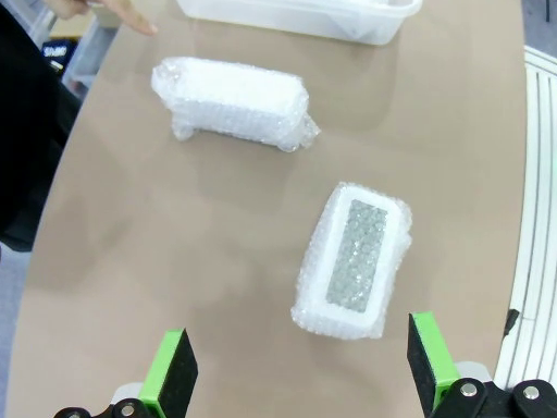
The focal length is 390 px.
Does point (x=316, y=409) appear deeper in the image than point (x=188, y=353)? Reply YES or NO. YES.
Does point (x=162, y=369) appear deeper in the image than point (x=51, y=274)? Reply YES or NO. NO.
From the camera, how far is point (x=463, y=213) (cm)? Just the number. 44.1
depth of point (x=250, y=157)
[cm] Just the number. 46.3
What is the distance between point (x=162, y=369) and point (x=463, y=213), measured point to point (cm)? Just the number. 42.0
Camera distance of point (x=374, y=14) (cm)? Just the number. 40.1
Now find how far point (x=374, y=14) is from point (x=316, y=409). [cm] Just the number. 44.7
